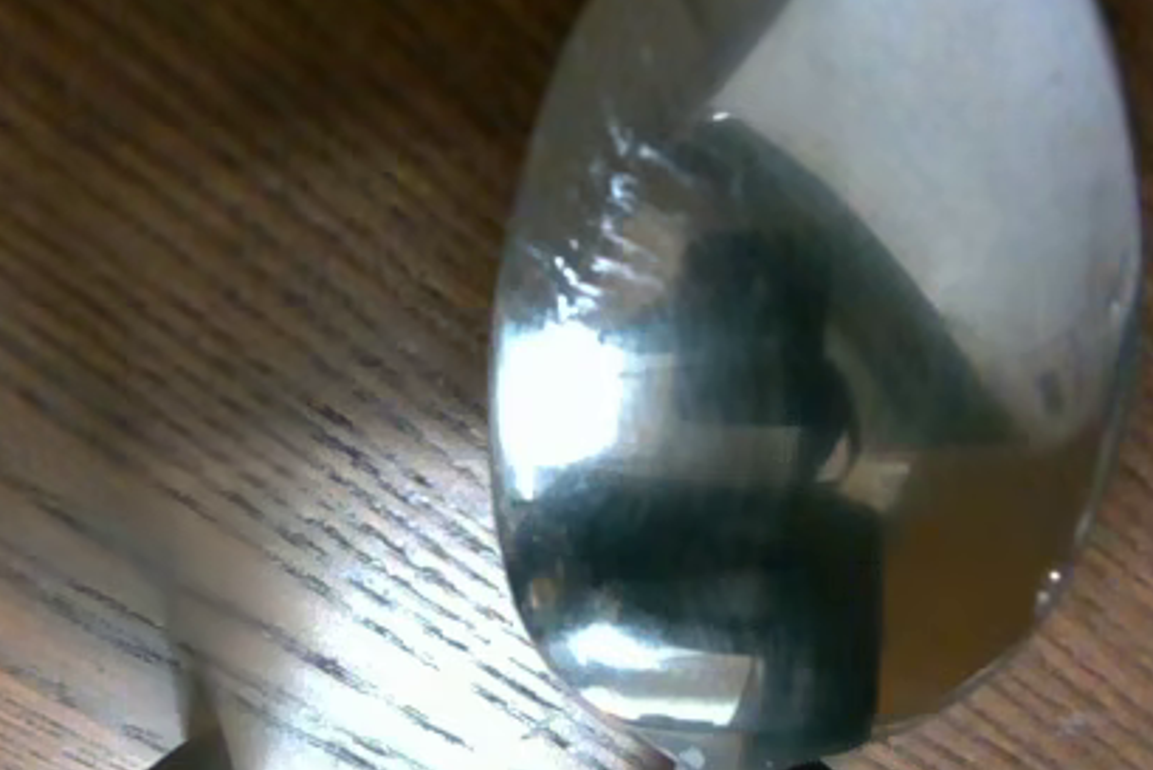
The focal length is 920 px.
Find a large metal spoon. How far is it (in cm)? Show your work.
Location: (816, 339)
Edge pixels: (497, 452), (1109, 452)
Apparent span = 1109 - 497 = 612 px
Real span ≈ 4.8 cm
Distance = focal length · real span / apparent span = 920 · 4.8 / 612 = 7.2 cm
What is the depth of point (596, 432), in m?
0.070
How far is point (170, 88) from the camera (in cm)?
6.3
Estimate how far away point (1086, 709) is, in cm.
9.1
